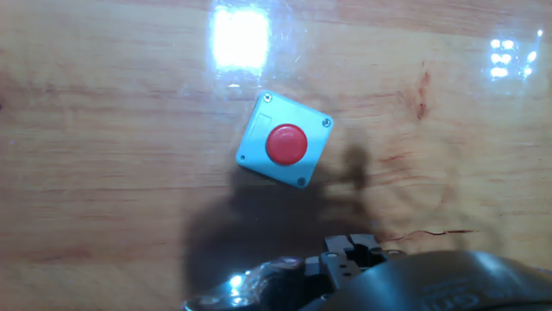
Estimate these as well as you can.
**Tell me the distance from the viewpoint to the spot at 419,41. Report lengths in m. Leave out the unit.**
0.419

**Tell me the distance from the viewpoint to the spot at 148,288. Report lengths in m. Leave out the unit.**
0.433

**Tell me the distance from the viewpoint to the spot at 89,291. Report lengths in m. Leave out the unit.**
0.428

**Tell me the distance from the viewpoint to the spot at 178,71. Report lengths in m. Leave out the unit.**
0.402

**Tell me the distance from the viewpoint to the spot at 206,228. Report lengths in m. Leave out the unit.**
0.429

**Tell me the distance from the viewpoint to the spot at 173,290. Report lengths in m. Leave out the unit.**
0.436

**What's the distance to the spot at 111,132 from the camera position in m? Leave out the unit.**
0.405

